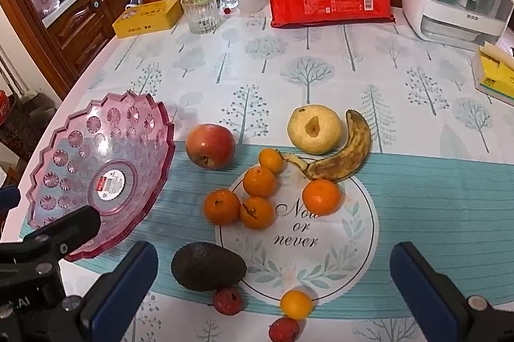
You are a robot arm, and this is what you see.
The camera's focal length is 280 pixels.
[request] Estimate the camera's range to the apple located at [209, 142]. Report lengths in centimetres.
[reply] 34.3 cm
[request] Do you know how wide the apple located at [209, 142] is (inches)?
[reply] 2.6 in
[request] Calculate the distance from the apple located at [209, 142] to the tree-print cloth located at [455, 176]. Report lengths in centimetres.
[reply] 35.8 cm
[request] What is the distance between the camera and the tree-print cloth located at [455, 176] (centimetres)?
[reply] 35.3 cm
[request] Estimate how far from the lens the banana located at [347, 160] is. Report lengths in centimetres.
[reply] 34.8 cm
